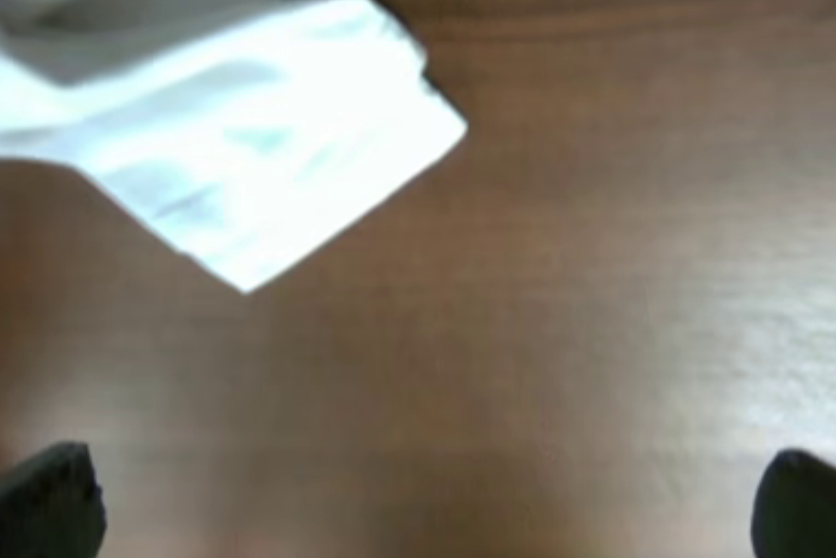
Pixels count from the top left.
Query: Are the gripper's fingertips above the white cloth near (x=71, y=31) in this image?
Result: No.
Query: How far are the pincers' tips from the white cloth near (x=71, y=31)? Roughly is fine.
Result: 25 centimeters in a straight line.
